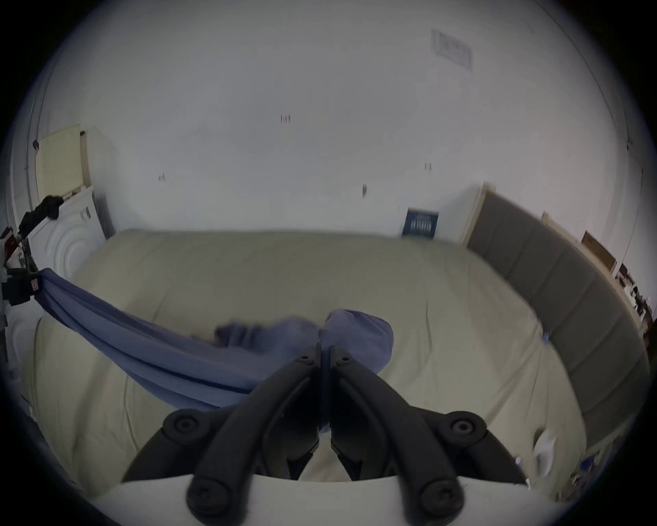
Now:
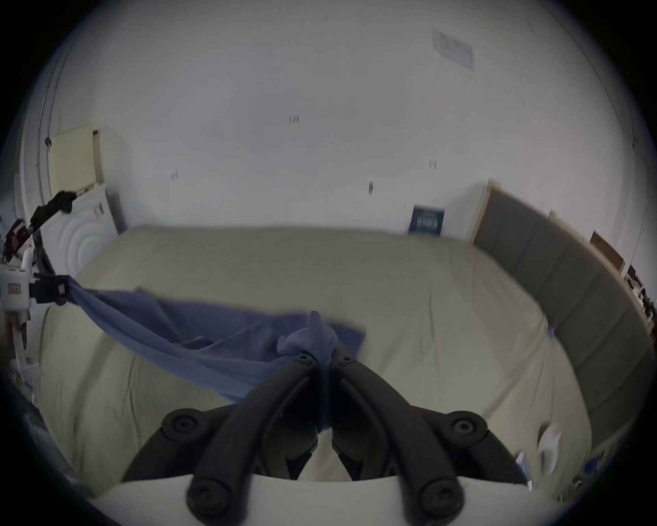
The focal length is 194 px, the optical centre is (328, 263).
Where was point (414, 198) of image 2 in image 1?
[408, 201]
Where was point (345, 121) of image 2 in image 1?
[338, 123]
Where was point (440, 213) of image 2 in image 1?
[434, 215]
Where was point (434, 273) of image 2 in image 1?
[429, 277]
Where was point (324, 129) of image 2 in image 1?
[317, 130]
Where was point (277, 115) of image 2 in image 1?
[270, 115]
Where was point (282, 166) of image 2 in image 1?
[273, 168]
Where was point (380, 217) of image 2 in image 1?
[373, 221]
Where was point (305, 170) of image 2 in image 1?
[297, 172]
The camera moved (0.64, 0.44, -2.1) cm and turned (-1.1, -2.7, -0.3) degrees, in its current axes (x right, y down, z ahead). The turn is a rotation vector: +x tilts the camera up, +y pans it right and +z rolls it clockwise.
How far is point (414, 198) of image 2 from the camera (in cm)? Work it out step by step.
Match in image 1: (408, 201)
Lens distortion: too large to triangulate
Depth by eye ~ 78.3 cm
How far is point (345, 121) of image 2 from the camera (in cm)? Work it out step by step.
Match in image 1: (338, 123)
Lens distortion: too large to triangulate
Depth by eye ~ 60.4 cm
